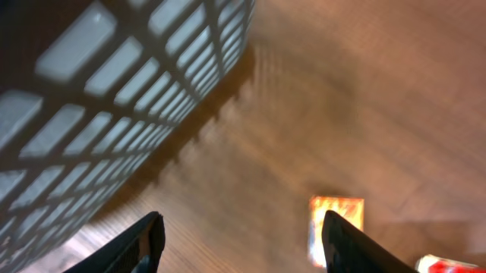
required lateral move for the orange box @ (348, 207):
right
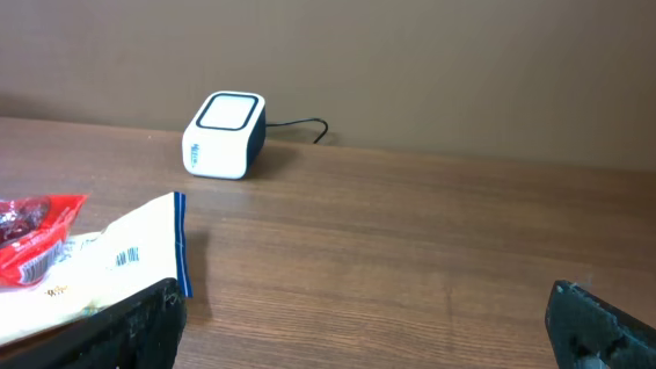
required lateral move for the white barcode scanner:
left
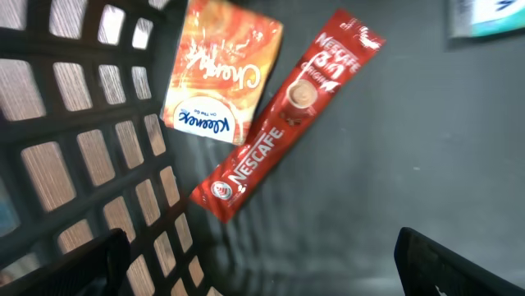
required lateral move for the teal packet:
right
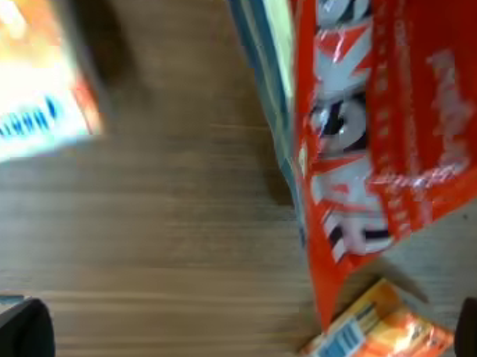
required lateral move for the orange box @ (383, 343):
right
